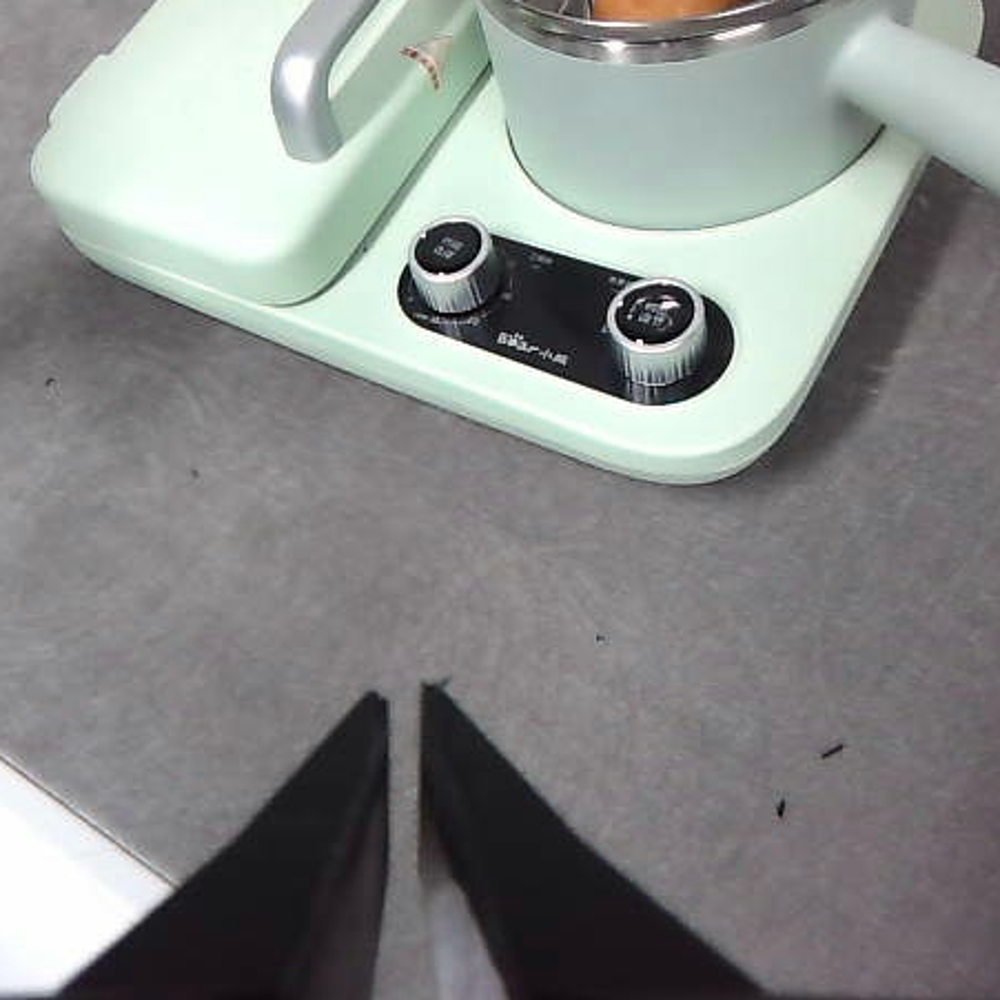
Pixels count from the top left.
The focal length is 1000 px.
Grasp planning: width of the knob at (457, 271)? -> 32 mm
